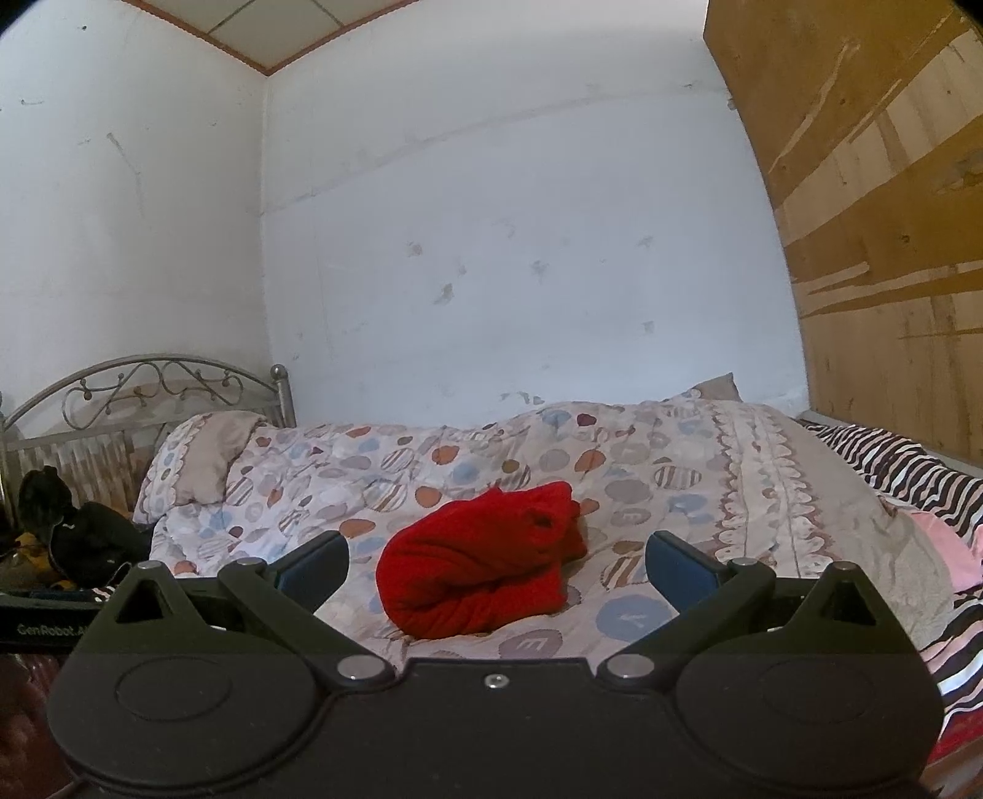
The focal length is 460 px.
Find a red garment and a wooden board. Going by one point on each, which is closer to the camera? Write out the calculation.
Red garment: pixel (476, 567), depth: about 43.0 cm
Wooden board: pixel (885, 317), depth: about 83.2 cm
Comparison: 43.0 < 83.2
Closer: red garment
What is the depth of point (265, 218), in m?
2.068
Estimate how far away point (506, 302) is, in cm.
179.1
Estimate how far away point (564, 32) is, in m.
1.532
